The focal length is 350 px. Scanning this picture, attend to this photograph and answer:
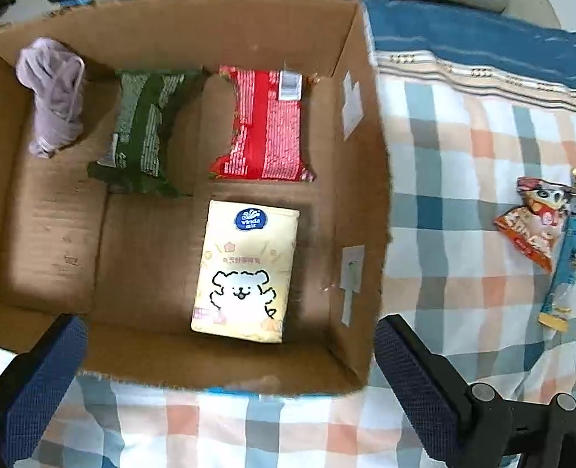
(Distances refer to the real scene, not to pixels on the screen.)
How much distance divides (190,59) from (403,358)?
0.283 meters

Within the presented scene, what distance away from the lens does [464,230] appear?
0.297m

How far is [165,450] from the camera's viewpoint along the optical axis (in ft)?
0.819

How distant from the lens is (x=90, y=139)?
0.277 m

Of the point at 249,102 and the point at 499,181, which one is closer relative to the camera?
the point at 249,102

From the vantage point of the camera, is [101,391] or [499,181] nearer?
[101,391]

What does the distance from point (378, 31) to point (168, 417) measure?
0.422m

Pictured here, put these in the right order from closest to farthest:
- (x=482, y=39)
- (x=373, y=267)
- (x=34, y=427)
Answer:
(x=34, y=427)
(x=373, y=267)
(x=482, y=39)

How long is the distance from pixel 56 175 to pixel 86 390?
203 mm

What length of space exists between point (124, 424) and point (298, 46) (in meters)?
0.356

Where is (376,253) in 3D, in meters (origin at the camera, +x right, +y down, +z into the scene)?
(0.050, 0.011, 0.191)

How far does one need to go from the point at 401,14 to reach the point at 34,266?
466 mm

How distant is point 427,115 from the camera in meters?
0.302

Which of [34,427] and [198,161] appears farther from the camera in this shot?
[198,161]

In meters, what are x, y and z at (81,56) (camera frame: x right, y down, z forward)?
(-0.180, -0.161, 0.242)

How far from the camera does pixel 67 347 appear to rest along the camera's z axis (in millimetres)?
81

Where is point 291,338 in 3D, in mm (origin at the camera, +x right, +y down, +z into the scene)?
(4, 84, 272)

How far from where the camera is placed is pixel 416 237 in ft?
0.960

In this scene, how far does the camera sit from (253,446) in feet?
0.859

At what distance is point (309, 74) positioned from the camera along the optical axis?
295mm

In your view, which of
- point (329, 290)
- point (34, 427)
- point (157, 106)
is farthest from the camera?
point (329, 290)

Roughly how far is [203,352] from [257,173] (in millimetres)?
139

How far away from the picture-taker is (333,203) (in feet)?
0.942
